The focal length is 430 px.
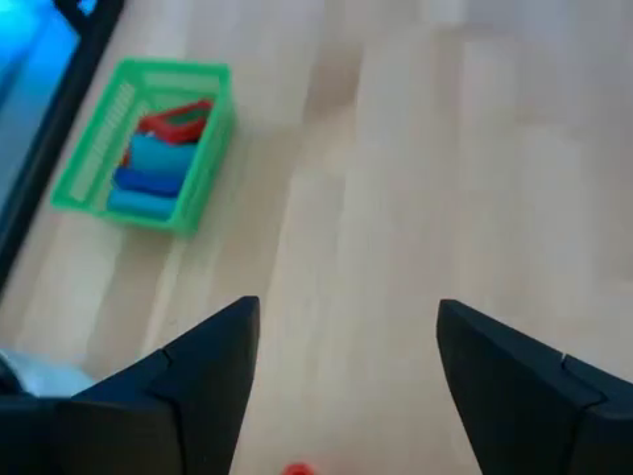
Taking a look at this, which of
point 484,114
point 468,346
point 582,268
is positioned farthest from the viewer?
point 484,114

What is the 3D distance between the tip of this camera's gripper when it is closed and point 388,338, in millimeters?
210

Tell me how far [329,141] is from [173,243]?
0.16 m

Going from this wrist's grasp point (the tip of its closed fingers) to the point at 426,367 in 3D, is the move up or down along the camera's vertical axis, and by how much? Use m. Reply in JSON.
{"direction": "down", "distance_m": 0.070}

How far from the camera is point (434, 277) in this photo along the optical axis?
1.049 ft

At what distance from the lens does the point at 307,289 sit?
33.1cm

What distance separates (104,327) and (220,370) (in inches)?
12.33

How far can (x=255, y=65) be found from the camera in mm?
431

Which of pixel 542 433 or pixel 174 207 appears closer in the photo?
pixel 542 433

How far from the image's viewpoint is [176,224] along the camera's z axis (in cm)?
31.7

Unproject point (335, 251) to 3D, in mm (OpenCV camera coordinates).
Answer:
(15, 11, 339)

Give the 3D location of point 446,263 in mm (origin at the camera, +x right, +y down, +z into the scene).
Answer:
(98, 19, 323)

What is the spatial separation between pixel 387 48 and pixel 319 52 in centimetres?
6.6

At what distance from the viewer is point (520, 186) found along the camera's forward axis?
0.34 meters

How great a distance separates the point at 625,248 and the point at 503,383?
0.30 meters

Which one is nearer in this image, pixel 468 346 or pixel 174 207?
pixel 468 346

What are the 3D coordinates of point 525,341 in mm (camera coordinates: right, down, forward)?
(40, 20, 81)

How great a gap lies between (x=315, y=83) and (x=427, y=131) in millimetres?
118

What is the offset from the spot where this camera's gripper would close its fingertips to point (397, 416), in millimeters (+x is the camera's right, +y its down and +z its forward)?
(47, 100, 177)

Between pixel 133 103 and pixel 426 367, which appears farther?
pixel 133 103

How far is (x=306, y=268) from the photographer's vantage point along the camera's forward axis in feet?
1.11

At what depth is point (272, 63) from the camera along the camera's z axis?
1.405ft

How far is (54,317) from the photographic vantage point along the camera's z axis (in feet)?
1.15

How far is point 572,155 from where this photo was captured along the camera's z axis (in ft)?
1.13

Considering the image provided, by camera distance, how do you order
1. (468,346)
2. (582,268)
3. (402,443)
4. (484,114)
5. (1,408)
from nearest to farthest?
(1,408) → (468,346) → (402,443) → (582,268) → (484,114)

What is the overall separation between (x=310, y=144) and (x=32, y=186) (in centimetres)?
26.7

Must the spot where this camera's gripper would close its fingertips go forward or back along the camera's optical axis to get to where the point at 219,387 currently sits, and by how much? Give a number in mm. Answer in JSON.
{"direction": "back", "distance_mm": 35}
